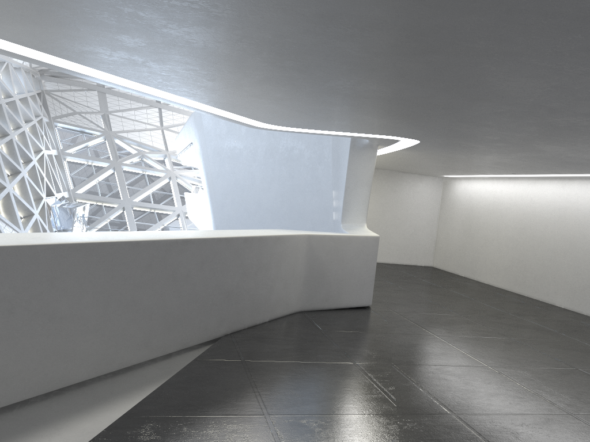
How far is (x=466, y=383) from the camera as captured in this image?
750cm

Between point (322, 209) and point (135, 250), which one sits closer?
point (135, 250)

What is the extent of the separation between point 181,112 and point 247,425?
49.7 metres

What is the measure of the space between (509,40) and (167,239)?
4.89 m

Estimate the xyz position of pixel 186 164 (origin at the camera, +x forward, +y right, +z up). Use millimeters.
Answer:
(38667, -8175, 4251)

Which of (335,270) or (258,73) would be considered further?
(335,270)

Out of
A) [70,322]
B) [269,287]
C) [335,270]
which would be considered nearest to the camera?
[70,322]

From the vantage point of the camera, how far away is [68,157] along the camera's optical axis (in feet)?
157

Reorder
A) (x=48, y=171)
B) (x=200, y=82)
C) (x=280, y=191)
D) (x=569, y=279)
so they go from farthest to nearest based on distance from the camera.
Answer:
(x=48, y=171), (x=280, y=191), (x=569, y=279), (x=200, y=82)

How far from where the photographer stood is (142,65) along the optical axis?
5950mm

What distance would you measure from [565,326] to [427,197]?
10036mm

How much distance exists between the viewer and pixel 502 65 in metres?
4.93

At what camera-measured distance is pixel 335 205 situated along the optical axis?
15835 mm

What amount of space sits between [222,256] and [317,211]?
8.97 meters

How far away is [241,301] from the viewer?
8.88 meters

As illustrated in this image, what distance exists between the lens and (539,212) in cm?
1630

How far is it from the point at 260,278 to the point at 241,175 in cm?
1153

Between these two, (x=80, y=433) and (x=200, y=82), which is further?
(x=200, y=82)

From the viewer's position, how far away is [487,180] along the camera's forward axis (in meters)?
18.9

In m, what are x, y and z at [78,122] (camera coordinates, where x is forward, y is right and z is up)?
(48.88, -20.70, 9.40)

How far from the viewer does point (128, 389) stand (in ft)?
20.4

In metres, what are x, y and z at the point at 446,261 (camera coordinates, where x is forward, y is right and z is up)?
(21.03, 6.25, -1.67)

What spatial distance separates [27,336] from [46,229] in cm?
3224
